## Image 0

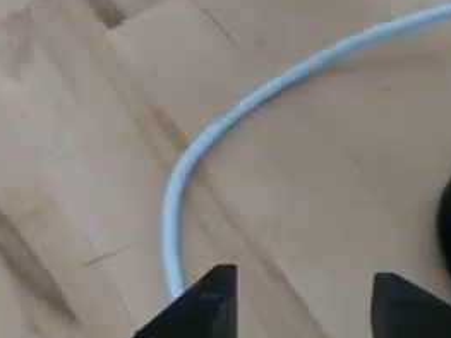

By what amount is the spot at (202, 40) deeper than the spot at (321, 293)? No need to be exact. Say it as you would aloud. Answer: five centimetres
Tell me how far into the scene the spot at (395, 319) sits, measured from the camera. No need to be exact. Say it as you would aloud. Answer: nine centimetres
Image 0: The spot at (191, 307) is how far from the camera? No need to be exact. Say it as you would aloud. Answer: eight centimetres
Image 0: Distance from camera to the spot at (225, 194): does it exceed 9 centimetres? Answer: yes
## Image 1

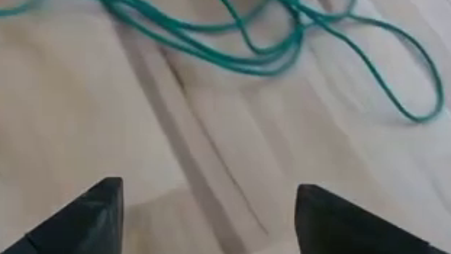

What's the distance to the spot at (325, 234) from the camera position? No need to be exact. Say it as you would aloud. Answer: nine centimetres
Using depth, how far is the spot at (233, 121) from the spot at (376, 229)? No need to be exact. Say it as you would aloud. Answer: twelve centimetres
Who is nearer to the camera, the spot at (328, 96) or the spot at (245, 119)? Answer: the spot at (245, 119)
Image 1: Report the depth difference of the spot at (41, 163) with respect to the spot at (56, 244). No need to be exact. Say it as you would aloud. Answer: eight centimetres
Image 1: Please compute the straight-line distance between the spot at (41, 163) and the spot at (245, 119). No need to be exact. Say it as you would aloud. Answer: nine centimetres
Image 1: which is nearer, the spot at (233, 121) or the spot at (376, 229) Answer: the spot at (376, 229)
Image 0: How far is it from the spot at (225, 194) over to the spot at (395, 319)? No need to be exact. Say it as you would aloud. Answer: nine centimetres
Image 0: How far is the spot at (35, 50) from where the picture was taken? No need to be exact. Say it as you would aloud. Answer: twenty-one centimetres
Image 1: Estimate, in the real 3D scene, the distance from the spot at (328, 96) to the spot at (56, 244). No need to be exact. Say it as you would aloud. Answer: nineteen centimetres
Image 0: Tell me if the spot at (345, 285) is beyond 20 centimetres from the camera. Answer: no
